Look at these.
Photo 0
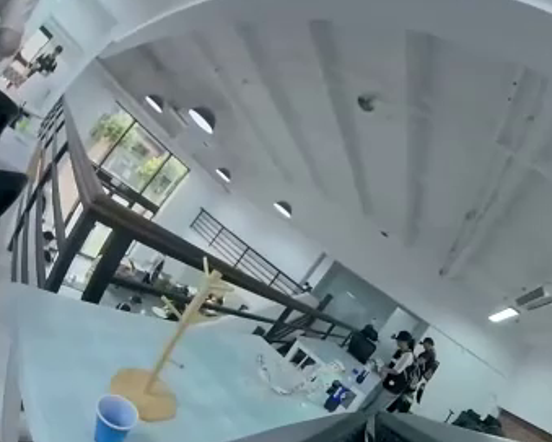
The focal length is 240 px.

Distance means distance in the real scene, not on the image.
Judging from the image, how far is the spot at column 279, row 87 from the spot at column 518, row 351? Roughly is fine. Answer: 7.5 m.
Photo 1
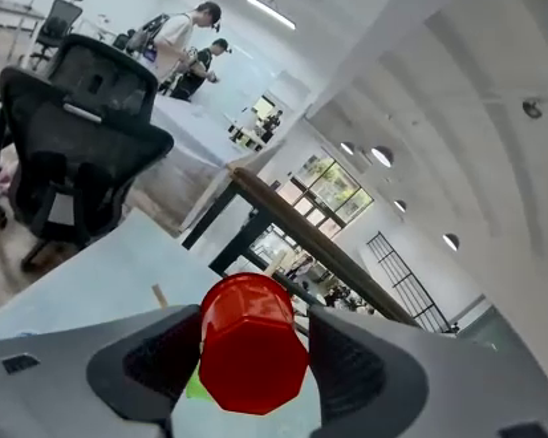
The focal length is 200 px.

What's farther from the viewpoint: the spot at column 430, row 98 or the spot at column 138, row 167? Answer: The spot at column 430, row 98.
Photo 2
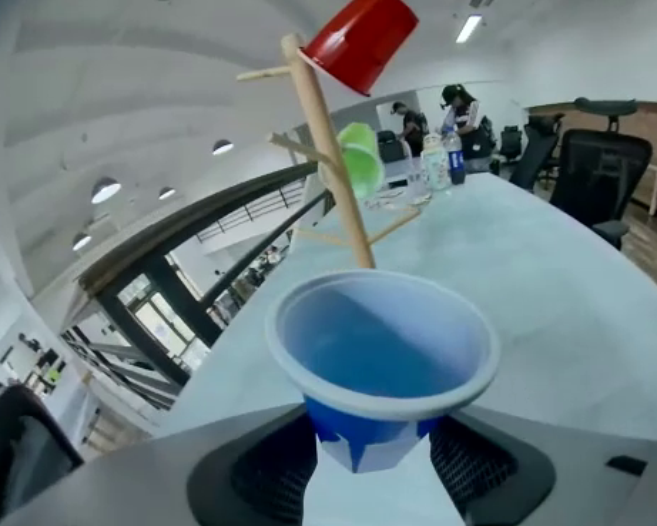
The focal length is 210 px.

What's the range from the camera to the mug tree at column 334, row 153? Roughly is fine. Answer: 0.2 m.
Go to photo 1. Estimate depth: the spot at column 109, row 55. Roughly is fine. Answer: 0.3 m.
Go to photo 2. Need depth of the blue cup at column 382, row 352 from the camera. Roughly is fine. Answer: 0.1 m.
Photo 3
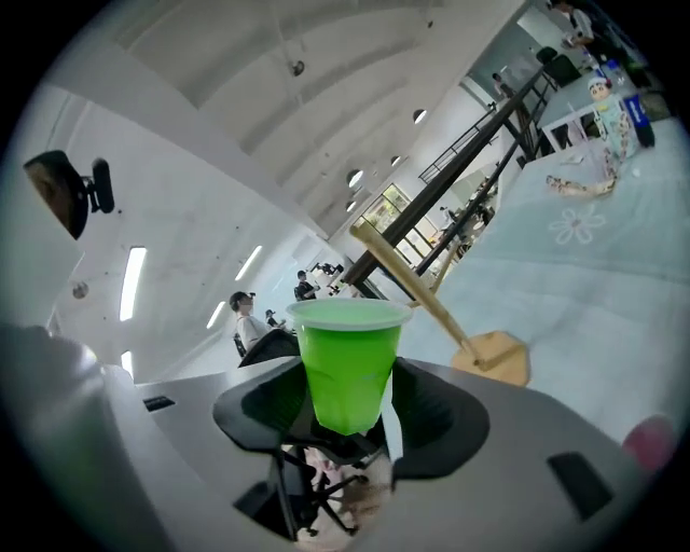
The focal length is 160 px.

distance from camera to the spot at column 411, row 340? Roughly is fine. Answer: 0.5 m.
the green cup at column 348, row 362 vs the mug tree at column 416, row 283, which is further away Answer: The mug tree.
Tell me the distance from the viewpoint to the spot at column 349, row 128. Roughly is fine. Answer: 3.5 m.
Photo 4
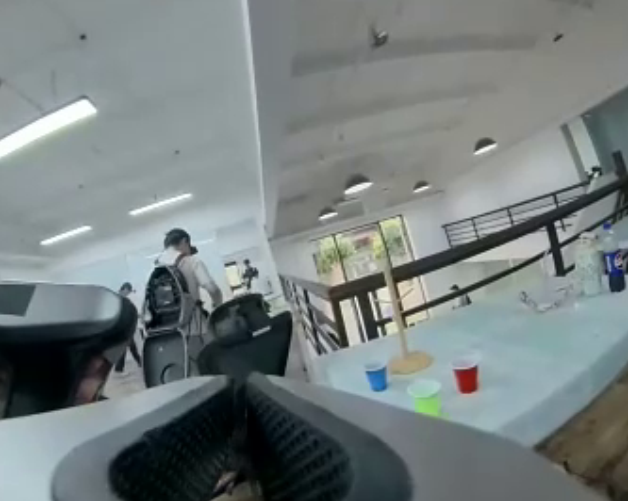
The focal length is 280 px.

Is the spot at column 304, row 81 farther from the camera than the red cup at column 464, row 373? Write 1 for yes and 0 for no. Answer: 1
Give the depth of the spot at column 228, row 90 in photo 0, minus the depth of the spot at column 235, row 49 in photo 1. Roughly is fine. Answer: 1.5 m.
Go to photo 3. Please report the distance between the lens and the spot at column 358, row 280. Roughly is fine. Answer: 0.7 m.
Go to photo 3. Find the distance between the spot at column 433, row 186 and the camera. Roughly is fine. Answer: 0.7 m.
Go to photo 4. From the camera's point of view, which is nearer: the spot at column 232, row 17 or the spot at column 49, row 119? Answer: The spot at column 49, row 119.
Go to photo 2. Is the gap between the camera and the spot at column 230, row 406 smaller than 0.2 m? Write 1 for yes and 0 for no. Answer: 0
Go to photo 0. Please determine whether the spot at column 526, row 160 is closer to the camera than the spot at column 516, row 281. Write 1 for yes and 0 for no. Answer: 1
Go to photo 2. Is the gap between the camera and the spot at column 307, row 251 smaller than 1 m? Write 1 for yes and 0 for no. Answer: 1
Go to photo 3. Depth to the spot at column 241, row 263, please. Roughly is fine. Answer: 4.6 m.
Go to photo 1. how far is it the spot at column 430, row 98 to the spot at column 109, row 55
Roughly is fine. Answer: 4.4 m.
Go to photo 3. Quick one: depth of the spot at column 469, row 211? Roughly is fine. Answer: 0.7 m.
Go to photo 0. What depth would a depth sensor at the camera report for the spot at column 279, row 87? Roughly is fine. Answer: 4.5 m.
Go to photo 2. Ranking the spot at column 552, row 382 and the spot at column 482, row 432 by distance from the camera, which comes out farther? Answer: The spot at column 552, row 382.
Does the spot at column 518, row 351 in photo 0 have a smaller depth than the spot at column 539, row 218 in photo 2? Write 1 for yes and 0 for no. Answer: 0
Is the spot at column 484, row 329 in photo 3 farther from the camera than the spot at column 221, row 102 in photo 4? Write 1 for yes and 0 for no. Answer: 0
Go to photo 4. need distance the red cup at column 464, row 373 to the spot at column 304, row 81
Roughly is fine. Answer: 4.2 m.
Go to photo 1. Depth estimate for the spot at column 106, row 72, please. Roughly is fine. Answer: 0.3 m.
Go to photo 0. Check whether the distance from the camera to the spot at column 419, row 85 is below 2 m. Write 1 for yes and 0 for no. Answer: 0
